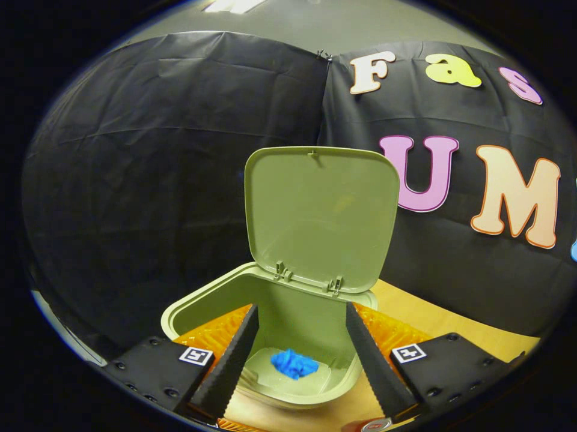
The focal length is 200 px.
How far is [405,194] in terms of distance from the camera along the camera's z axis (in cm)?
60.8

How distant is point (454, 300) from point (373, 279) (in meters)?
0.585

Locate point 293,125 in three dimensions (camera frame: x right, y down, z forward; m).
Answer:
(0.018, -0.431, 0.741)

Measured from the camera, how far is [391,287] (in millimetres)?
630

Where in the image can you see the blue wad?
(294,363)

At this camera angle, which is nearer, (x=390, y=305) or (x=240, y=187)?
(x=390, y=305)

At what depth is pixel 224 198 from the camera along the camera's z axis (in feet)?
2.179

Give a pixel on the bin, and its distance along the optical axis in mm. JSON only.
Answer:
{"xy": [189, 312], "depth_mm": 156}

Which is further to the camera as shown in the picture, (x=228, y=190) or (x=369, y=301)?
(x=228, y=190)

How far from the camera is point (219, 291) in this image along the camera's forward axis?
7.62 inches

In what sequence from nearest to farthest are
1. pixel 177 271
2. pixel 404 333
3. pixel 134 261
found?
pixel 404 333 < pixel 134 261 < pixel 177 271

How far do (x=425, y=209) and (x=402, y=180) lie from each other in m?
0.144

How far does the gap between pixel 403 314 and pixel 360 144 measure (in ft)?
2.444

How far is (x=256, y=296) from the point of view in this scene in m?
0.241

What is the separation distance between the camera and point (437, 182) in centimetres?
49.1

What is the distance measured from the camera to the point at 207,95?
513 millimetres

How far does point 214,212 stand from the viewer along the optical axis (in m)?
0.655

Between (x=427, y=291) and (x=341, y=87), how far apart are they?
42.02 inches

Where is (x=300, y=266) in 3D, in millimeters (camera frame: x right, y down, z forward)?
(14, 66, 224)
